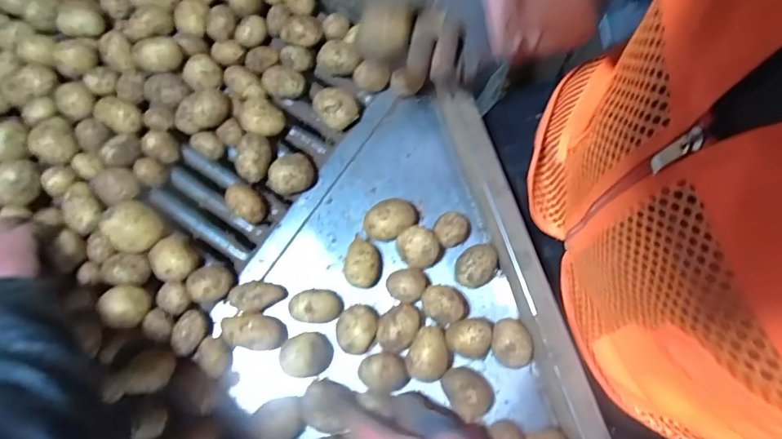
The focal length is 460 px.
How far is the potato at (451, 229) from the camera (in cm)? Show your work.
Edges: (432, 229), (470, 229)
True size ≈ 4.2 cm
Size in the image = 470 − 432 = 38 px
Distance = focal length × true size / size in the image = 460 × 4.2 / 38 = 50.8 cm
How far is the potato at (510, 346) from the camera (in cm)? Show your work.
Edges: (512, 318), (512, 368)
True size ≈ 5.2 cm
Size in the image = 368 − 318 = 50 px
Distance = focal length × true size / size in the image = 460 × 5.2 / 50 = 47.8 cm
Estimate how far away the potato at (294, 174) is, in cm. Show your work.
Edges: (267, 174), (315, 174)
True size ≈ 5.5 cm
Size in the image = 315 − 267 = 48 px
Distance = focal length × true size / size in the image = 460 × 5.5 / 48 = 52.7 cm
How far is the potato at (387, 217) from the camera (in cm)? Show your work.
Edges: (367, 235), (412, 203)
True size ≈ 6.2 cm
Size in the image = √((412 − 367)² + (235 − 203)²) = 55 px
Distance = focal length × true size / size in the image = 460 × 6.2 / 55 = 51.9 cm
